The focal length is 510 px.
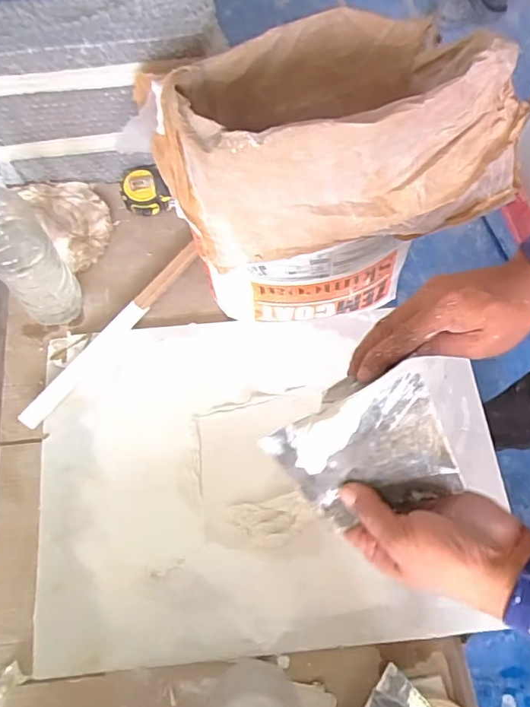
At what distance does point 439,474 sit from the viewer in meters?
0.36

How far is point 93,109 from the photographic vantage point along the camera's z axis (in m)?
0.64

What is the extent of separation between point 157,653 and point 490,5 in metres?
2.05

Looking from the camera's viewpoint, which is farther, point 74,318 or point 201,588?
point 74,318

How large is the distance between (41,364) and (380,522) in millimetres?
504

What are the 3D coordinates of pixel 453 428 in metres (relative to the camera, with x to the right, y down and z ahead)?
(0.240, 0.096, 0.654)

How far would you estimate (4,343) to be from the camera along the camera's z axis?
2.254ft

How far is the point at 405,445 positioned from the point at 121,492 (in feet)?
1.29

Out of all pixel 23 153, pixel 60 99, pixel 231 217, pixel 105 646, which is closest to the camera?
pixel 231 217

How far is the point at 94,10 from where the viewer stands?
0.56 m

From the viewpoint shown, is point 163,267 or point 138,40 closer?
point 138,40

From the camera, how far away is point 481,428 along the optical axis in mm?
663

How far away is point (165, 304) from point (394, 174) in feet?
1.25

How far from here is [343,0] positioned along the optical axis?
186.4 centimetres

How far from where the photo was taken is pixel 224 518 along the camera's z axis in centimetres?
60.0

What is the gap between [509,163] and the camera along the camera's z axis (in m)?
0.46

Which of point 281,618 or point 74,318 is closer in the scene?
point 281,618

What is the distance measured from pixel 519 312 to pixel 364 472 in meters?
0.17

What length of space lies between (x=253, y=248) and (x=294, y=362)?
209mm

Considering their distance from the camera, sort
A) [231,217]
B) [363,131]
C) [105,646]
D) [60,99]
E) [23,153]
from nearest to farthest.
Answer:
1. [363,131]
2. [231,217]
3. [105,646]
4. [60,99]
5. [23,153]

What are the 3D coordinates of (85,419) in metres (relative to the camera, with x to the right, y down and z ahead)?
(-0.231, 0.085, 0.642)

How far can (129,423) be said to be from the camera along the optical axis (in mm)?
649

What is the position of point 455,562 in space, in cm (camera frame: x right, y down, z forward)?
(12.1, 13.4, 32.7)
